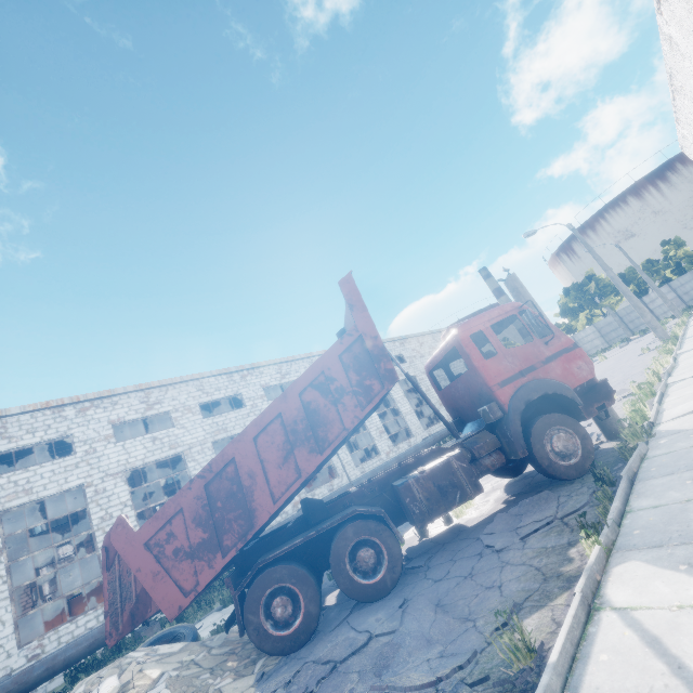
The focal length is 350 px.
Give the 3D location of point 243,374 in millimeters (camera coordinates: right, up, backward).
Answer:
(-7176, -1916, -24047)

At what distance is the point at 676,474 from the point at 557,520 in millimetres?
1752

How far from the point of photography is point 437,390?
31.7 ft

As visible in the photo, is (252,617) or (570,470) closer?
(252,617)

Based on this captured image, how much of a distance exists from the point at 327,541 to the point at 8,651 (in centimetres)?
1529

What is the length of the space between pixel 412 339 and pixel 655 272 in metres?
38.1

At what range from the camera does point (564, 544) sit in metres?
4.70

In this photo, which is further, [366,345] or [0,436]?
[0,436]

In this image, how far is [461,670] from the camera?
134 inches

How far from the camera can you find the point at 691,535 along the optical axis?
11.9ft

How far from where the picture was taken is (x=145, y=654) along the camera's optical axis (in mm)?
6473

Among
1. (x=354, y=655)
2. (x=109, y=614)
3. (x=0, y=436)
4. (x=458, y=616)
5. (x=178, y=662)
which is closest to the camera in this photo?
(x=458, y=616)

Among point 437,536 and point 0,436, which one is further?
point 0,436

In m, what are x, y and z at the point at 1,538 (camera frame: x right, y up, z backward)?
(-14.00, -7.80, -14.06)

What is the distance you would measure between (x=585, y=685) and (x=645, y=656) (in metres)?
0.50

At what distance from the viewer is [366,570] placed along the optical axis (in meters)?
5.95

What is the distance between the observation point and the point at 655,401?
8.78 m

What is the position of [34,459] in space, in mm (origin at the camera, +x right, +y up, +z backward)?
(-20454, -7409, -22688)

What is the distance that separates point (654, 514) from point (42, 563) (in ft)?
189

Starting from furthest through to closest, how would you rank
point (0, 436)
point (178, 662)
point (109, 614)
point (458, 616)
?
point (0, 436)
point (178, 662)
point (109, 614)
point (458, 616)

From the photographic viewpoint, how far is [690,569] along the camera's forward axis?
3.20 metres

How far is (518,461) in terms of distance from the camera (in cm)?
896

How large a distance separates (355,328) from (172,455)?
16583mm
